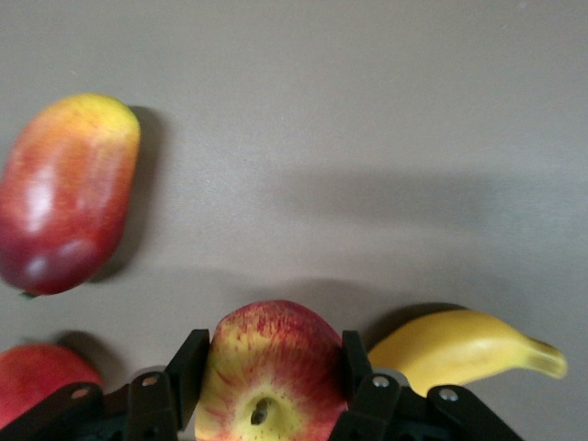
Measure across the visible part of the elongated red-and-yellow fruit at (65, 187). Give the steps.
Actual size ≈ 11.3 cm
Edges: (45, 294), (83, 94)
Apparent size = √((83 - 45)² + (294 - 94)²) = 204 px
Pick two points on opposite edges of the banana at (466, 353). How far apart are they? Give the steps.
Actual size ≈ 4.0 cm
Edges: (461, 309), (470, 381)
Apparent size = √((470 - 461)² + (381 - 309)²) = 73 px
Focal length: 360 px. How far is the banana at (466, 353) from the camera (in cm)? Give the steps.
Distance from the camera = focal length × actual size / apparent size = 360 × 4.0 / 73 = 19.7 cm
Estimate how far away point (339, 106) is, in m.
0.217
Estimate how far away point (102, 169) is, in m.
0.187
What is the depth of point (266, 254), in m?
0.229
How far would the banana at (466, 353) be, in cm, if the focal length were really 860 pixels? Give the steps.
Distance from the camera = focal length × actual size / apparent size = 860 × 4.0 / 73 = 47.1 cm
